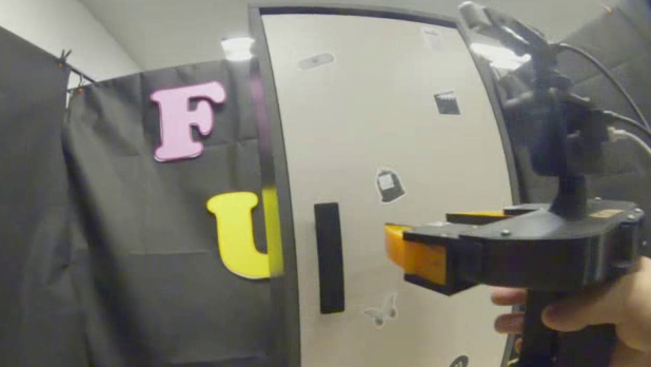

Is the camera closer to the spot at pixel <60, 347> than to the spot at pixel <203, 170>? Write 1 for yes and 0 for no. 1
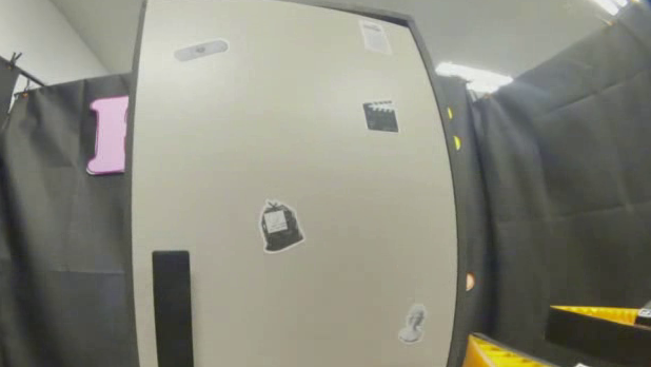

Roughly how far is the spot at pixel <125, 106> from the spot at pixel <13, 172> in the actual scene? Approximately 52.3 cm.
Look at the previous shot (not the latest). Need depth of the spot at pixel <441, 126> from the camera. Maybe 57.0 cm.
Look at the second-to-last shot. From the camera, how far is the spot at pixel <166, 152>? Roughly 126.2 cm.
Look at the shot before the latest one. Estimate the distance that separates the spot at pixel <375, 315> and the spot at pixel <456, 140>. It's about 35.9 cm.
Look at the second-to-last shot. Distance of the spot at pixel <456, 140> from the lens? Approximately 57.4 cm.
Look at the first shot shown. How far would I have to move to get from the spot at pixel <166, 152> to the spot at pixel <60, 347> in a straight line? About 96.2 cm apart.
